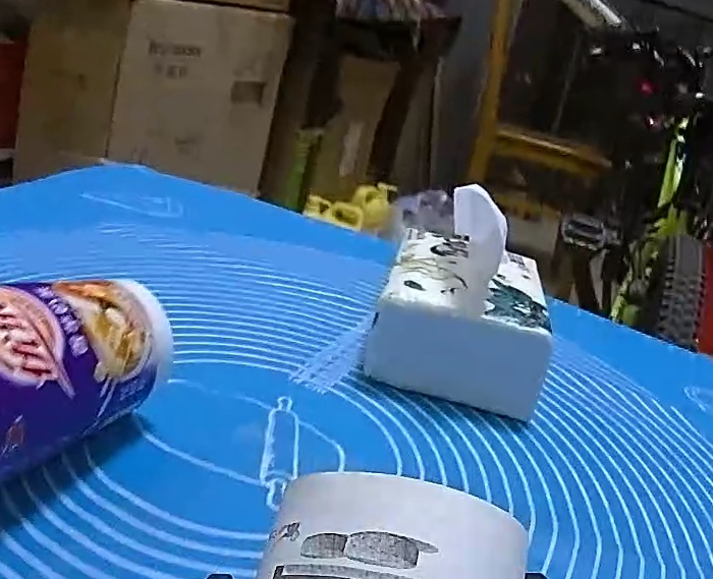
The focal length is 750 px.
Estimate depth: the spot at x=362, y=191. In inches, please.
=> It's roughly 73.2 inches from the lens.
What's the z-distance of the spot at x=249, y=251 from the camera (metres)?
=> Roughly 0.541 metres.
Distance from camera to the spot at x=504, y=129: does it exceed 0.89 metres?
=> Yes.
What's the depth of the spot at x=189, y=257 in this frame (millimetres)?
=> Close to 507 millimetres.
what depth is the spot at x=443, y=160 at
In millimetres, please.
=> Estimated at 2256 millimetres.
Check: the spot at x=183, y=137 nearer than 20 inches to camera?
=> No.
